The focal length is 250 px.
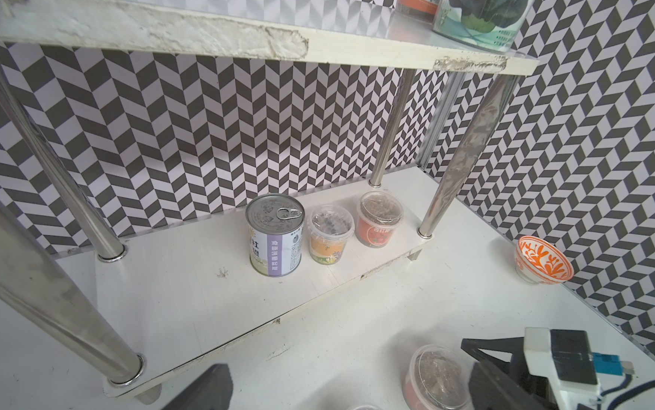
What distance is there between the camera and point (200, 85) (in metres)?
0.39

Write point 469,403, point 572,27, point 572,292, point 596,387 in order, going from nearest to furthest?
point 596,387 → point 469,403 → point 572,27 → point 572,292

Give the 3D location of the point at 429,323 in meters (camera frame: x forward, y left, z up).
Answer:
(0.409, -0.176, -0.191)

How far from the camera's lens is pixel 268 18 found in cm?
14.0

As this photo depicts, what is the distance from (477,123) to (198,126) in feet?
1.38

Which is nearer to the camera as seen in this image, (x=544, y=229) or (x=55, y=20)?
(x=55, y=20)

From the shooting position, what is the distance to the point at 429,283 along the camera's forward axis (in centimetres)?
47.1

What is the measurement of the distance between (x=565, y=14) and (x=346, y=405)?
2.573 feet

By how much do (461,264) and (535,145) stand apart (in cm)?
34.2

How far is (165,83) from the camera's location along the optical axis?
37.2 cm

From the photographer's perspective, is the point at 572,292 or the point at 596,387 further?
the point at 572,292

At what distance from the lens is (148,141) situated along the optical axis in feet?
1.30

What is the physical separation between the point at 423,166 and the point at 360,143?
0.32 metres

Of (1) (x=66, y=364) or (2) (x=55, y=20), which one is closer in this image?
(2) (x=55, y=20)

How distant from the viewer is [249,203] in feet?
1.08

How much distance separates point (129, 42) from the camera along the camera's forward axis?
0.369ft

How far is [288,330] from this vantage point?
14.33 inches

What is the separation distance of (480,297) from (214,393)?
52.7 centimetres

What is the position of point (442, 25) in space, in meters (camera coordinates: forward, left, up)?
(0.259, -0.115, 0.166)

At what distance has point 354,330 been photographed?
0.38 m

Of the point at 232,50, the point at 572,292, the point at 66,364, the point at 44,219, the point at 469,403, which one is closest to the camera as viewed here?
the point at 232,50

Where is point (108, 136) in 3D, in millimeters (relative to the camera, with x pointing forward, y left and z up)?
(367, 299, 85)

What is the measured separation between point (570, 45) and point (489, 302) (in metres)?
0.52
